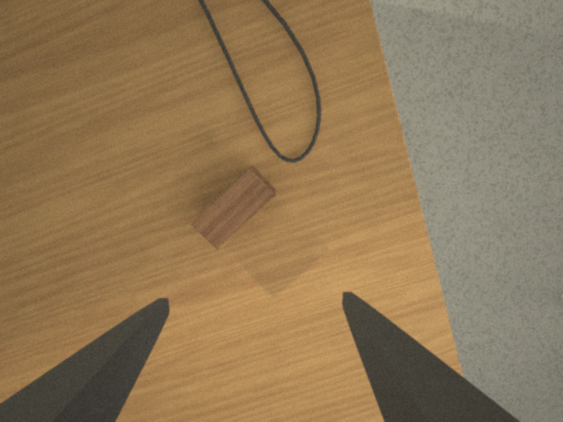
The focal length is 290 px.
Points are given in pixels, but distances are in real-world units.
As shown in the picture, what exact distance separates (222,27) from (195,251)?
232mm

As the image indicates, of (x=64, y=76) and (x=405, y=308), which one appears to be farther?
(x=405, y=308)

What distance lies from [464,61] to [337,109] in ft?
3.097

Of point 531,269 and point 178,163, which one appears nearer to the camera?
point 178,163

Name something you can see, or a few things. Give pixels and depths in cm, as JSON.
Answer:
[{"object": "block", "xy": [234, 207], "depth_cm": 27.4}]

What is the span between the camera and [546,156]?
1023 mm

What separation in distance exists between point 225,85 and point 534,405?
1810 millimetres

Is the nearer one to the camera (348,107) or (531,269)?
(348,107)

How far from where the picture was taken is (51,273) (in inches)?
13.07

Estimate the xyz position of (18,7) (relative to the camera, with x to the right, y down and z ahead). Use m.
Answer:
(-0.250, -0.193, 0.272)

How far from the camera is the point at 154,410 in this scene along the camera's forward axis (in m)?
0.375

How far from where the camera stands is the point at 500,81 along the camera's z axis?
0.967 m

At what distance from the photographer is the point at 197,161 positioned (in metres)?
0.305

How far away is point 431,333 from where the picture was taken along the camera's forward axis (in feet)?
1.158

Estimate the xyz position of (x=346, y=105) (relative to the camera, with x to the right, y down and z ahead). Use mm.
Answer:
(66, -108, 294)

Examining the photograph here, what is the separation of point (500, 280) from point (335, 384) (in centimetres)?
109.9

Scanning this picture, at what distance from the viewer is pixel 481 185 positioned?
1.045 m

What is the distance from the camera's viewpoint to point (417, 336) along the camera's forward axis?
0.354m
